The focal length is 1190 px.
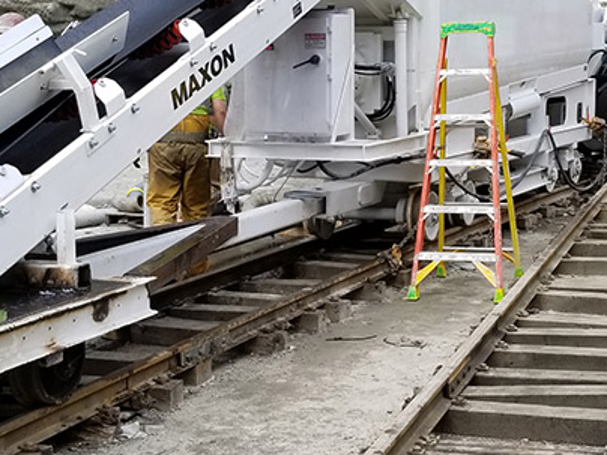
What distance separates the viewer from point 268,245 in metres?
10.3

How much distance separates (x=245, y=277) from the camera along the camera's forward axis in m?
9.01

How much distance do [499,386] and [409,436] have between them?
46.1 inches

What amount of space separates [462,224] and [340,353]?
13.1ft

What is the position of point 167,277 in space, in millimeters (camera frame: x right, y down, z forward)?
(-776, 282, 6766)

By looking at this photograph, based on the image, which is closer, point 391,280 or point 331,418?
point 331,418

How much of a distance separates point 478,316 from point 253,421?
280 cm

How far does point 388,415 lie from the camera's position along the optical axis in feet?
20.4

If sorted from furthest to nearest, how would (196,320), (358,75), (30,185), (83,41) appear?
(358,75) > (196,320) > (83,41) > (30,185)

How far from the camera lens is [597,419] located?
5728mm

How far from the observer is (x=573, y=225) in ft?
37.4

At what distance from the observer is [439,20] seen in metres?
9.42

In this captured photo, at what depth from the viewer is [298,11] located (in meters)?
7.79

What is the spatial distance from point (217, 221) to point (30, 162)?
194 centimetres

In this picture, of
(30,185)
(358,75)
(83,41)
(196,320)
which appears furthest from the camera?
(358,75)

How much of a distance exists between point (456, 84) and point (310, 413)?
4.39 metres

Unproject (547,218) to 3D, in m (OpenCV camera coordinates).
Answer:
(2.62, -0.10, 12.83)

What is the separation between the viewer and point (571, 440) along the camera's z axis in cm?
573

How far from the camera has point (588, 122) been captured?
13414 mm

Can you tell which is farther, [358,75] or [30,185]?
[358,75]

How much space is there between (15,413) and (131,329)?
5.34ft

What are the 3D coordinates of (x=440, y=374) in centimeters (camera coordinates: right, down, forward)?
(71, 76, 617)

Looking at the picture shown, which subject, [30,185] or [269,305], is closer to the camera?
[30,185]
